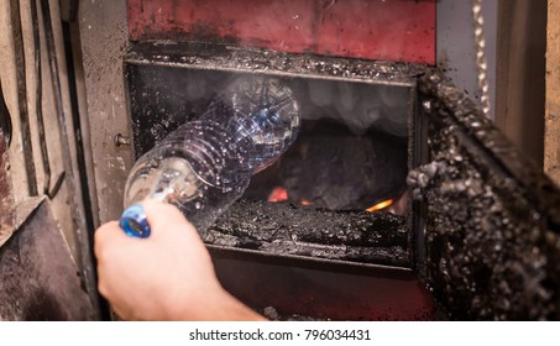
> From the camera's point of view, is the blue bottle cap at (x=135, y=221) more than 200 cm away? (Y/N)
N
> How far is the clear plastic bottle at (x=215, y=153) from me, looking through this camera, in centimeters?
114.7 cm
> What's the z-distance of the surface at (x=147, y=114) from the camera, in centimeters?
112.7 cm
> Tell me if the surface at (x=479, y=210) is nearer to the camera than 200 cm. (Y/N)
Y
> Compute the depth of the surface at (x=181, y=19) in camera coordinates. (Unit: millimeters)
1084 mm
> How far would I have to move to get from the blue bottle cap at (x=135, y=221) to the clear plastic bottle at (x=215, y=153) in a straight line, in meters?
0.258 m
